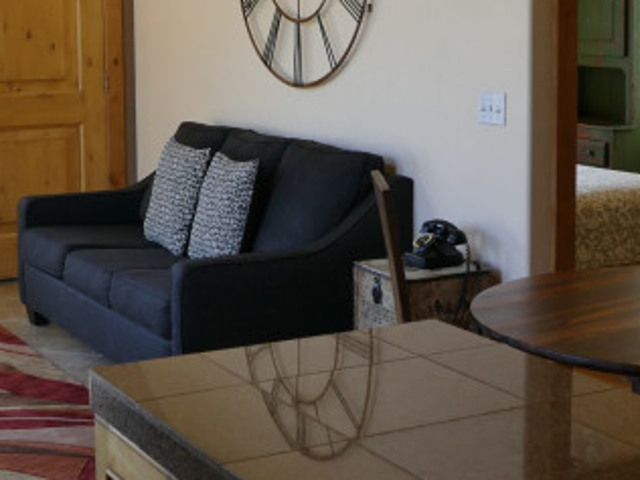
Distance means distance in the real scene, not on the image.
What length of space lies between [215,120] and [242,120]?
307 mm

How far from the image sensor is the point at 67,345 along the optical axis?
5729 millimetres

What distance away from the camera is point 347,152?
16.1 ft

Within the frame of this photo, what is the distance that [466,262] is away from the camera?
443cm

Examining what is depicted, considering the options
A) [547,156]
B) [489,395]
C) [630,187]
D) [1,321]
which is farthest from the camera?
[1,321]

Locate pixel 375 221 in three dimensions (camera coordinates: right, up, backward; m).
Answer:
(0.20, 0.07, -4.73)

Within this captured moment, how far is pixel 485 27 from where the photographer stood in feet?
14.1

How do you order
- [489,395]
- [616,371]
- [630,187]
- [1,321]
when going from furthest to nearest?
1. [1,321]
2. [630,187]
3. [616,371]
4. [489,395]

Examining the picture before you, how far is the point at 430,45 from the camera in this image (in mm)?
4602

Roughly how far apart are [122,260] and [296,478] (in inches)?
154

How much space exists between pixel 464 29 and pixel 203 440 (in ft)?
10.1

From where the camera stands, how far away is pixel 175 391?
174cm

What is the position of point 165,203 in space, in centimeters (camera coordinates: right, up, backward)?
(-65, 16, -555)

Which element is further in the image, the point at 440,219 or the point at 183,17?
the point at 183,17

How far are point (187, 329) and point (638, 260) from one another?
5.72ft

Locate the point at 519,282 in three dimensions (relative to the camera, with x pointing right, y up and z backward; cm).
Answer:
(50, -11, -328)

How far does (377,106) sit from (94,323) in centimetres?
139

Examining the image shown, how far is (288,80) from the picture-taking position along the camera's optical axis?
5.54 metres

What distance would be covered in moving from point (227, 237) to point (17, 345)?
1.25 m

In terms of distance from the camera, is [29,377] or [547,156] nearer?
[547,156]

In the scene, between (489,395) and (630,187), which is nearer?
(489,395)

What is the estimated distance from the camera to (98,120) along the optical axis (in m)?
7.13

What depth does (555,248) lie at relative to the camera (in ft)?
13.9
